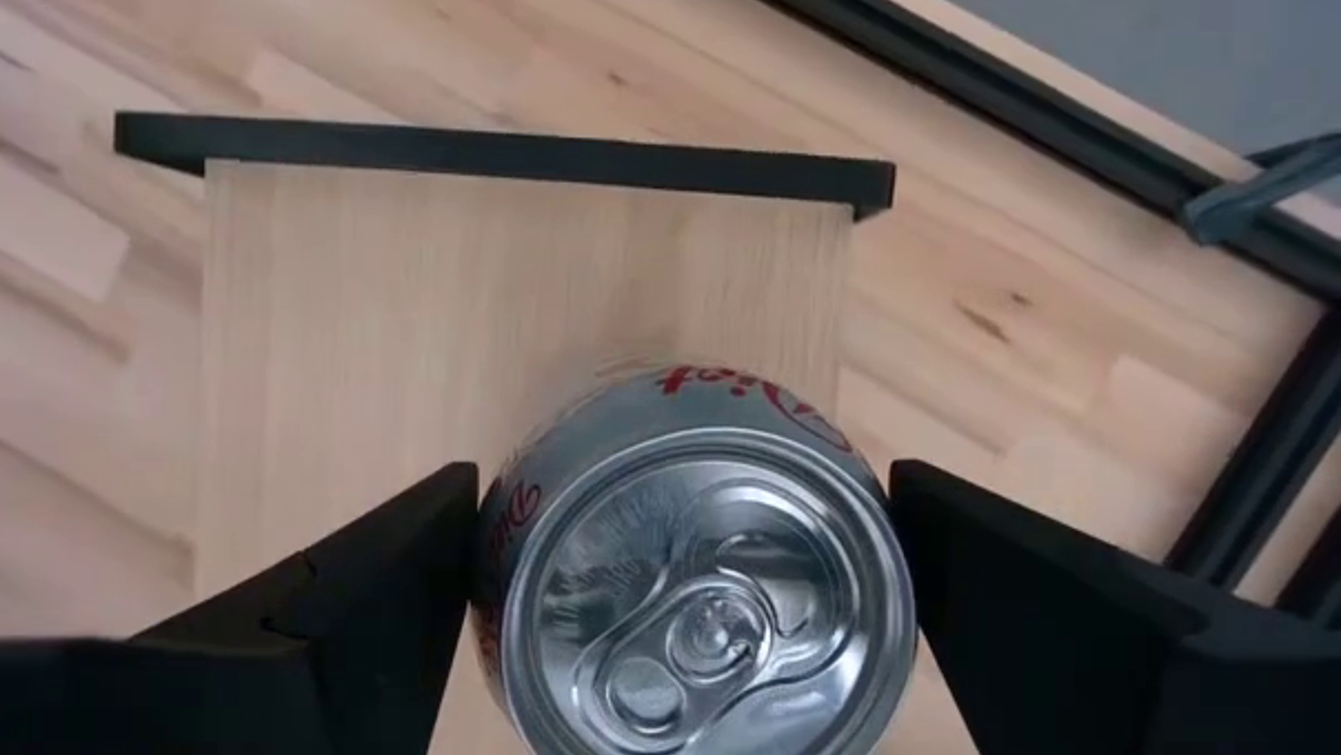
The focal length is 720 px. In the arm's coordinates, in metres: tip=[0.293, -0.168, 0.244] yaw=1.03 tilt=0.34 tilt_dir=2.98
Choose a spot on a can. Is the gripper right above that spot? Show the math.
Can: at (698, 618)
Where the gripper would land: (693, 486)
Error right in the image ≈ 0.001 m
Error up in the image ≈ -0.012 m
Image right, in the arm's axes = (cos(yaw), sin(yaw)) = (cos(1.03), sin(1.03)) = (0.515, 0.857)
Image up, in the arm's axes = (-sin(yaw), cos(yaw)) = (-0.857, 0.515)
Move = error right · image right + error up · image up = 0.001 · (0.515, 0.857) + (-0.012) · (-0.857, 0.515) = (0.011, -0.005) m
Goal = tip + move = (0.293, -0.168) + (0.011, -0.005) = (0.304, -0.173) m
Length of the move = √(0.011² + (-0.005)²) = 0.012 m
Lined up (within 0.02 m)? 0.012 < 0.02, so yes
